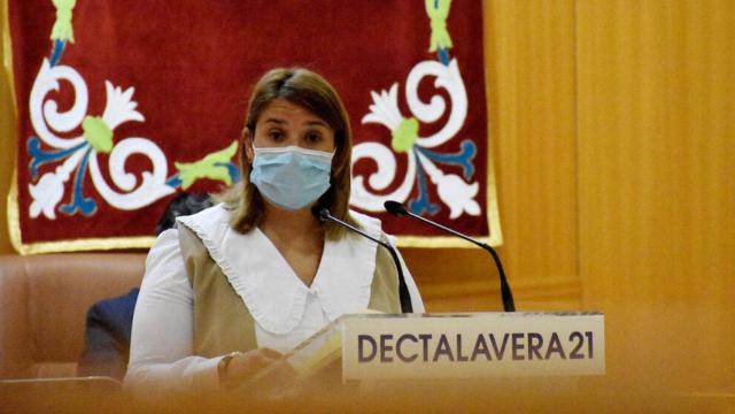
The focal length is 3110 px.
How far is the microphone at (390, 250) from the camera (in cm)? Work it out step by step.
Edge pixels: (318, 207), (412, 313)
Physical size across the view ≈ 23.2 cm
Size in pixels = sqrt((412 - 318)^2 + (313 - 207)^2) = 142 px
Distance = focal length * physical size / size in pixels = 3110 * 23.2 / 142 = 508.1 cm
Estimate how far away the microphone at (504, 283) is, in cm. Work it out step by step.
Edge pixels: (385, 200), (515, 311)
Physical size across the view ≈ 27.2 cm
Size in pixels = sqrt((515 - 385)^2 + (311 - 200)^2) = 171 px
Distance = focal length * physical size / size in pixels = 3110 * 27.2 / 171 = 494.7 cm
